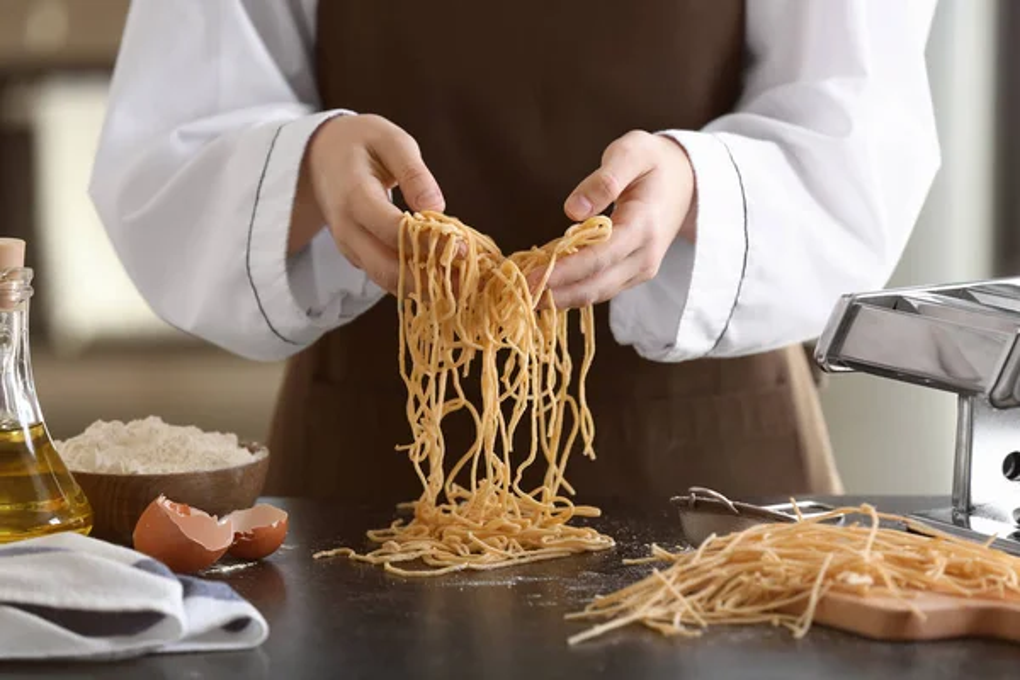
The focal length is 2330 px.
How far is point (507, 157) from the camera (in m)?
1.591
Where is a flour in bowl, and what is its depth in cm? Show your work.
Location: (150, 449)
Opposite edges: (56, 447), (250, 453)
Size in the image = √((250 − 56)² + (453 − 447)²) = 194 px
True size ≈ 11.1 cm
Distance from the camera = focal length × true size / size in the image = 2330 × 11.1 / 194 = 133.3 cm
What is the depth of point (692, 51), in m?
1.596
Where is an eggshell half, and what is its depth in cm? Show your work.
Location: (181, 536)
Opposite edges: (135, 526), (228, 546)
Size in the image = √((228 − 135)² + (546 − 526)²) = 95 px
True size ≈ 5.1 cm
Distance from the camera = focal length × true size / size in the image = 2330 × 5.1 / 95 = 125.1 cm
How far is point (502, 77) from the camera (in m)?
1.591
